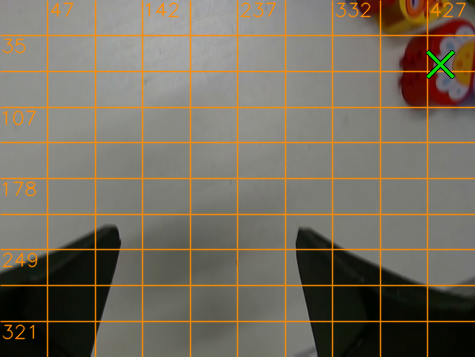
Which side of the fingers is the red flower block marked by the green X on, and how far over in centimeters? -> Right: 17.7 cm.
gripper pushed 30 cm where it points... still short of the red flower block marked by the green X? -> Nope.
